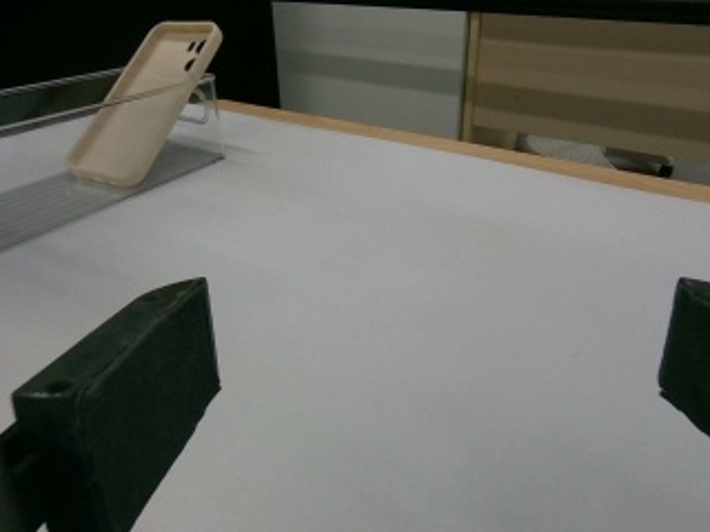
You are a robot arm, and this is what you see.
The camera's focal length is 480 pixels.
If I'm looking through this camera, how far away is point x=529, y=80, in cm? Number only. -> 136.5
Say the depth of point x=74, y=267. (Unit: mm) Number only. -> 312
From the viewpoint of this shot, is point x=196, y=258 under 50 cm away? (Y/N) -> Y.
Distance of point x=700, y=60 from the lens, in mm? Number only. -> 1105
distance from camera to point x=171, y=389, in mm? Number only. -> 80
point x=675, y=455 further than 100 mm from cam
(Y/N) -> Y.
